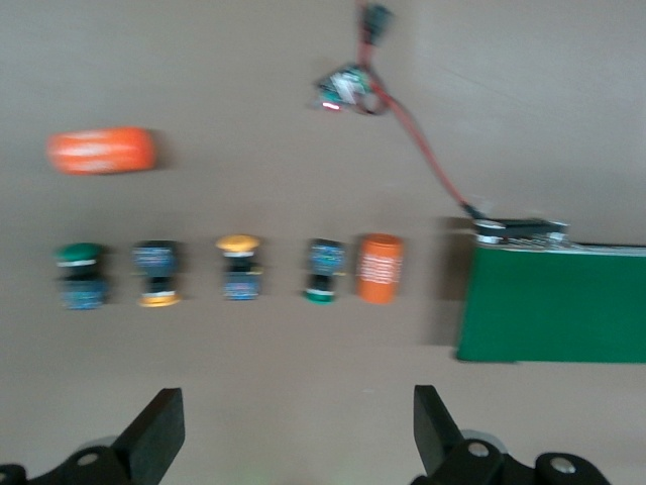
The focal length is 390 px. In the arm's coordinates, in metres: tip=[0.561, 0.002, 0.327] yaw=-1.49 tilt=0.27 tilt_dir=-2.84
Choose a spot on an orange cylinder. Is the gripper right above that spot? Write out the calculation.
Orange cylinder: at (382, 250)
Where the gripper would land: (300, 203)
Error right in the image: about 0.094 m
Error up in the image: about -0.049 m
Image right, in the arm's axes = (cos(yaw), sin(yaw)) = (cos(-1.49), sin(-1.49)) = (0.081, -0.997)
Image up, in the arm's axes = (-sin(yaw), cos(yaw)) = (0.997, 0.081)
Move = error right * image right + error up * image up = 0.094 * (0.081, -0.997) + (-0.049) * (0.997, 0.081) = (-0.041, -0.098) m
Goal = tip + move = (0.561, 0.002) + (-0.041, -0.098) = (0.520, -0.096) m
Length of the move = sqrt((-0.041)^2 + (-0.098)^2) = 0.106 m
Lined up (within 0.02 m)? 0.106 >= 0.02, so no
